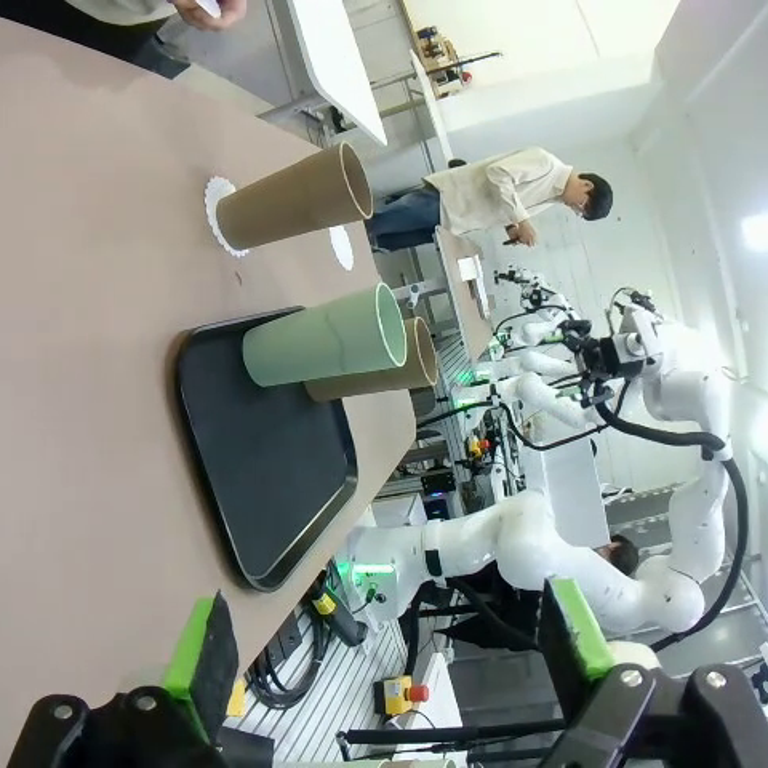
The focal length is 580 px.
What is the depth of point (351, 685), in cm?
97.9
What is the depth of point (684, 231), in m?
4.21
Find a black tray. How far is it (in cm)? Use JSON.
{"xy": [271, 448], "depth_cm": 62.1}
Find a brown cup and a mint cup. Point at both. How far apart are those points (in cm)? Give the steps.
Brown cup: pixel (317, 192), depth ≈ 55.9 cm
Mint cup: pixel (354, 335), depth ≈ 54.8 cm
Difference in the image plane ≈ 15.0 cm
Depth difference = 55.9 - 54.8 = 1.1 cm
Total distance = √(difference in the image plane² + depth difference²) = √(15.0² + 1.1²) = 15.0 cm
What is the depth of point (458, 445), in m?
2.53
